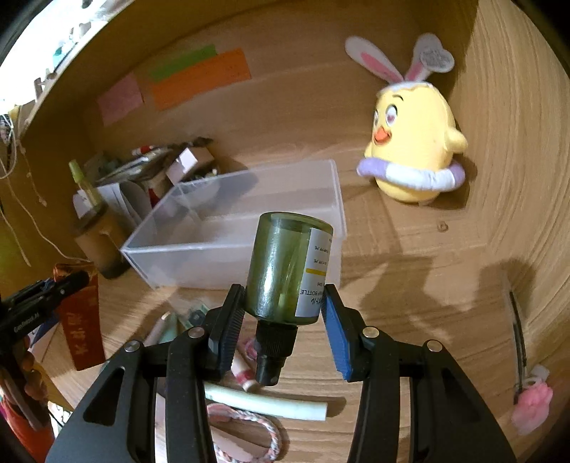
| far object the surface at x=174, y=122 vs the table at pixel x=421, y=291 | the surface at x=174, y=122 |
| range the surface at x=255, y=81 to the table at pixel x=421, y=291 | 39.7 centimetres |
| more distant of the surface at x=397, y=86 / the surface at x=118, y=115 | the surface at x=118, y=115 |
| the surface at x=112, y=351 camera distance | 19.3 centimetres |
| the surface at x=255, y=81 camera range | 31.2 centimetres |
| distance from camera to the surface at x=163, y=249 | 20.5 centimetres |
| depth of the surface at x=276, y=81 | 31.1 centimetres |
